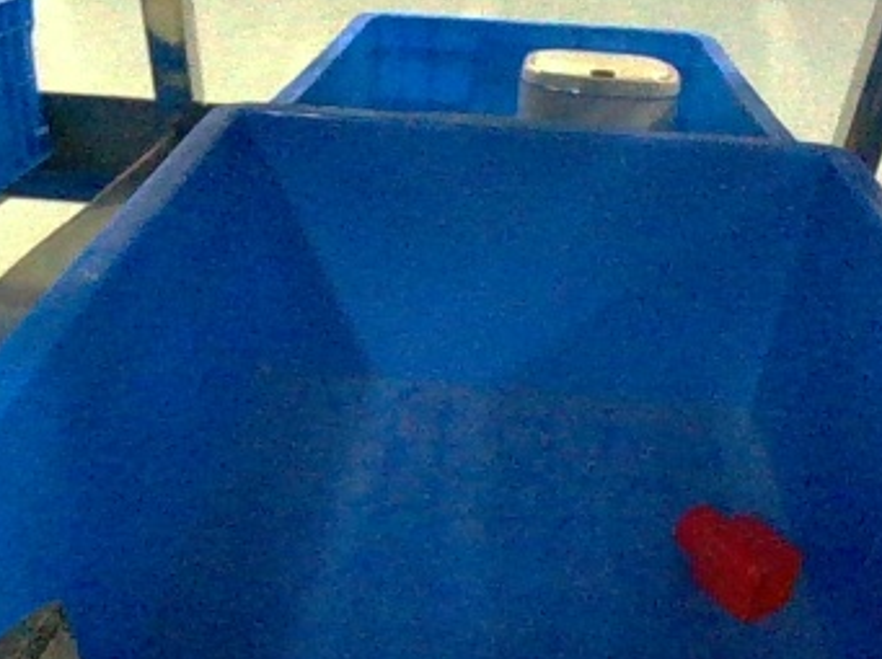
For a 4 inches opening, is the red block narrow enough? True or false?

True.

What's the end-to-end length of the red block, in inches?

Around 2.5 inches.

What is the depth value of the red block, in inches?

Around 19.1 inches.

